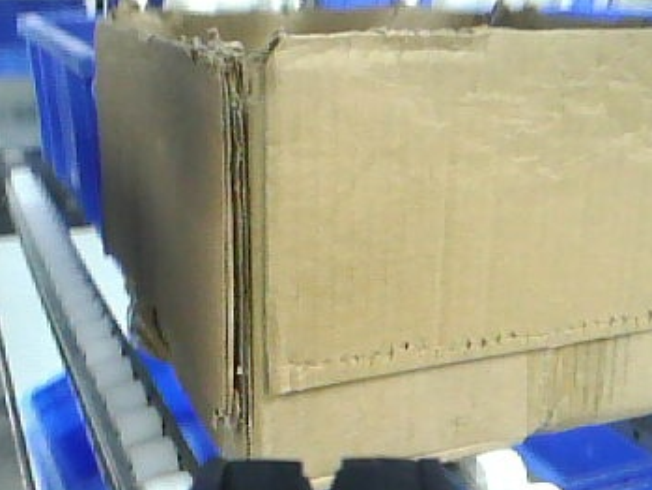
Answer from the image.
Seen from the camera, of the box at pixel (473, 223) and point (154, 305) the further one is point (154, 305).
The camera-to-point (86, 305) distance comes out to 646 mm.
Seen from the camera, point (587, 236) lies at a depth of 411 mm.
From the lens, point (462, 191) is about 382 mm away.
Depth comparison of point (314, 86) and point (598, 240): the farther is point (598, 240).
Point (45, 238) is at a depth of 798 mm.
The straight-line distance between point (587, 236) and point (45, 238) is 529 mm.
